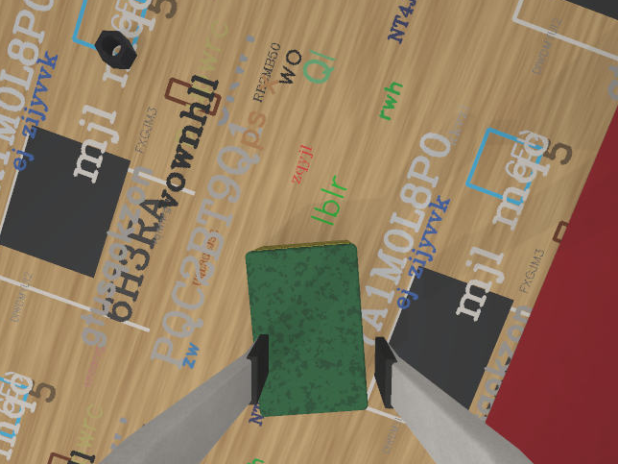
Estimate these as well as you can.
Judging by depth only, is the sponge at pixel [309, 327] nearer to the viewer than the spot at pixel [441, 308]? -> Yes
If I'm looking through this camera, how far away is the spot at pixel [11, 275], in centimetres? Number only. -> 21.5
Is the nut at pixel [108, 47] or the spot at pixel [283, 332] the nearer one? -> spot at pixel [283, 332]
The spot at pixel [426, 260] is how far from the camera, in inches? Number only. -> 7.9
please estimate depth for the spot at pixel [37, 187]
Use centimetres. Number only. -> 21.2
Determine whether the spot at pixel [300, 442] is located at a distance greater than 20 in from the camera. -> No
